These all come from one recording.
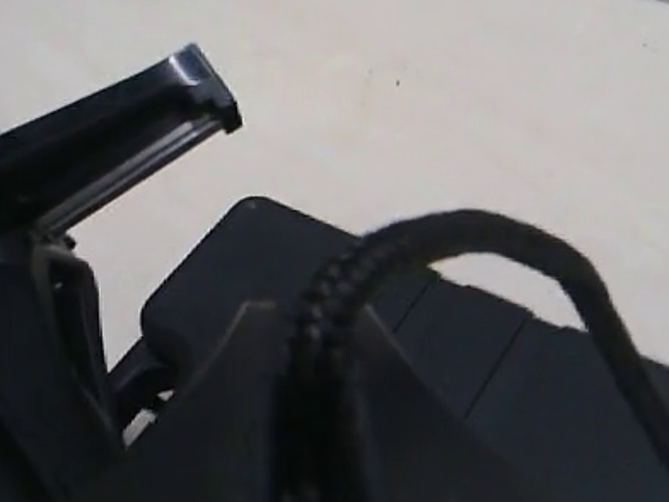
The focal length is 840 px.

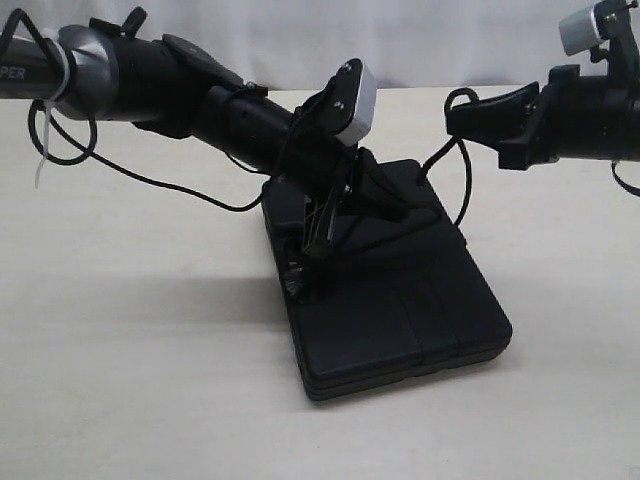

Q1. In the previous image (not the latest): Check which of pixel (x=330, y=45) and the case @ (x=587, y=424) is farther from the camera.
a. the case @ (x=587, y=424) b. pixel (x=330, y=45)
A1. b.

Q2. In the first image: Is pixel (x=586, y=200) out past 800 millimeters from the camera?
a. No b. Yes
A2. a.

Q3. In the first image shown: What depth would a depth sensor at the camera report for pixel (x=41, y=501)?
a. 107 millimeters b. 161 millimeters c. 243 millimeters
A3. b.

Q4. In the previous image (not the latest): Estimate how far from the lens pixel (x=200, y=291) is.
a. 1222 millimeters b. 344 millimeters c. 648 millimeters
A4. b.

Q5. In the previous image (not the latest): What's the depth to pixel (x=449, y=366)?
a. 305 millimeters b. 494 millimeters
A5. a.

